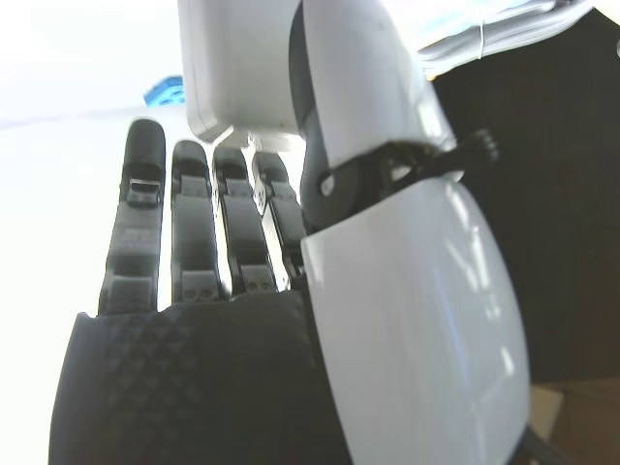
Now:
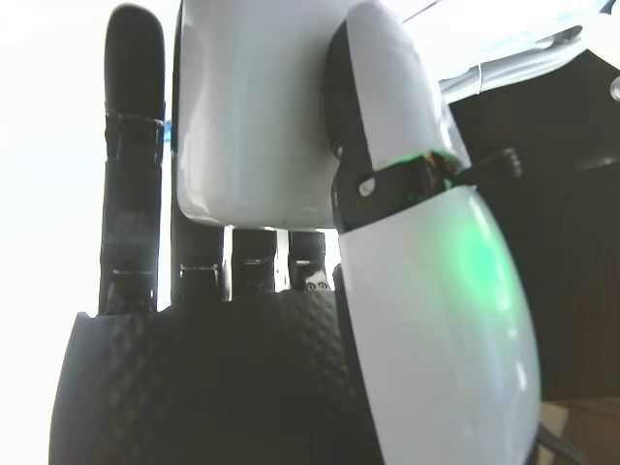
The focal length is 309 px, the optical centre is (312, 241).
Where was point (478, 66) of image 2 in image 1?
[479, 27]
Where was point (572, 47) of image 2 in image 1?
[575, 9]
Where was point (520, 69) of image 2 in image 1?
[523, 32]
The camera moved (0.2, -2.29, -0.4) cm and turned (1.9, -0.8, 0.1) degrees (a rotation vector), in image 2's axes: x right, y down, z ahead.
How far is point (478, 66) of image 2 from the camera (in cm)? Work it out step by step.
Match in image 1: (479, 27)
Lens distortion: too large to triangulate
Depth by eye ≈ 28.2 cm
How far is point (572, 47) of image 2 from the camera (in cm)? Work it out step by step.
Match in image 1: (575, 9)
Lens distortion: too large to triangulate
Depth by eye ≈ 26.3 cm
